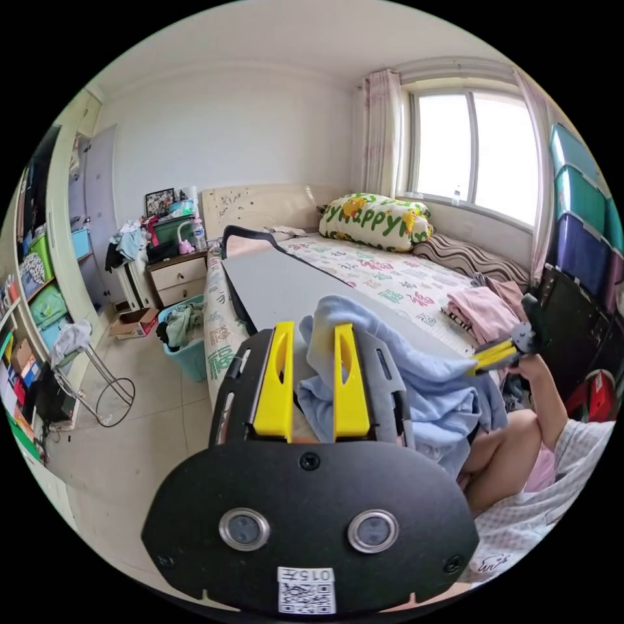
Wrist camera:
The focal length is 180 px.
Operator: quick q: the spot at pixel <200, 205> farther from cam than the spot at pixel <316, 172>?
Robot: no
Operator: Check whether the distance from the camera to the spot at pixel <192, 376> exceeds 0.39 meters.
Robot: yes
Operator: What's the camera's distance to the spot at pixel <308, 236>, in m?
Robot: 1.72 meters
Operator: How far is the spot at pixel <173, 206> from where the picture was taken, in m?
Robot: 1.13 meters
Operator: what depth is the spot at pixel <189, 394> at
(Unit: m)
Robot: 0.77 meters
Operator: From this vantage point, how far off is the spot at pixel <442, 192>, in m?
Robot: 1.31 meters
Operator: Please give distance of the spot at pixel <173, 206> from the spot at pixel <316, 172>. (Unit: m)
Robot: 1.61 meters
